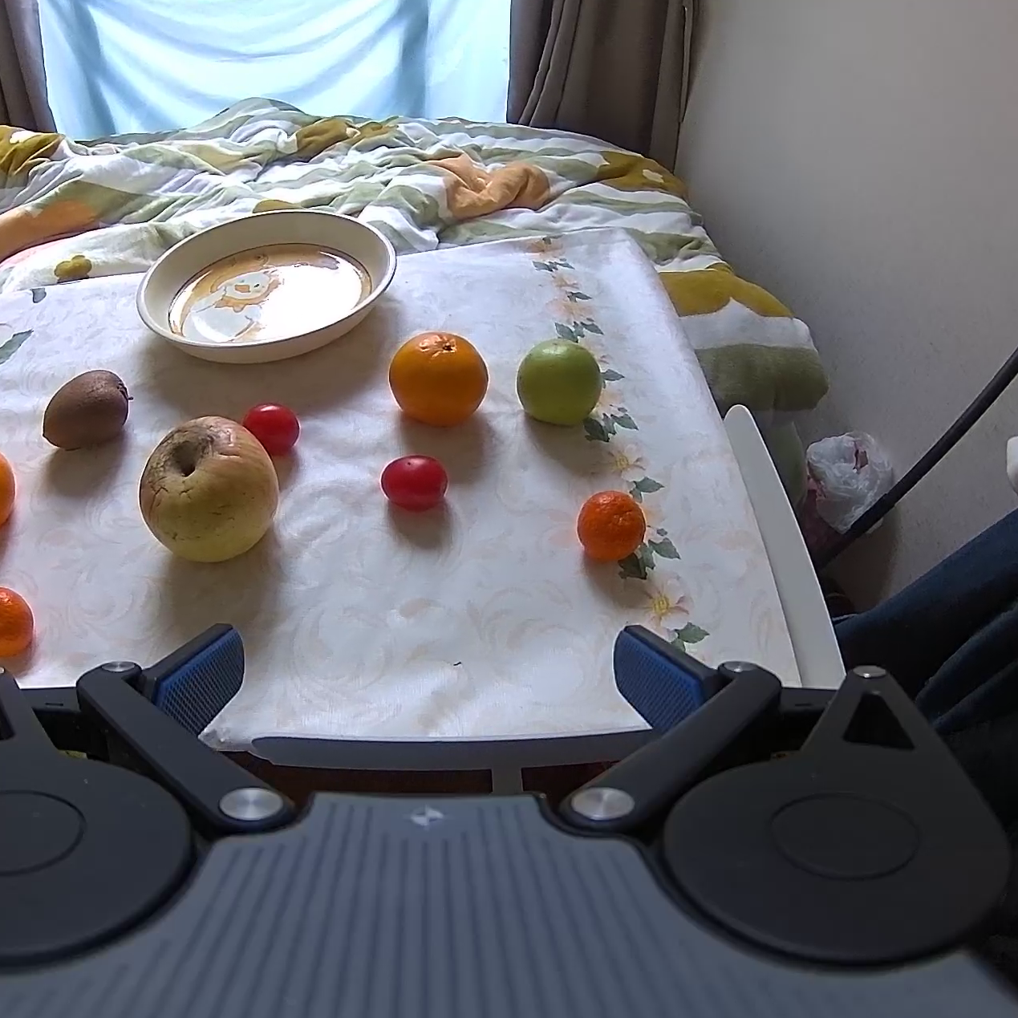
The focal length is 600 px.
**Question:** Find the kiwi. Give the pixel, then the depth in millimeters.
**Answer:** <86, 407>, 322 mm

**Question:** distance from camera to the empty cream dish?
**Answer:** 396 mm.

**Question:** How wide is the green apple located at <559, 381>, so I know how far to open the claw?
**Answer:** 52 mm.

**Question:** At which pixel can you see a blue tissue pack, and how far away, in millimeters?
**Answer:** Blue tissue pack not found.

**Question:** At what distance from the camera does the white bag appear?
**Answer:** 682 mm.

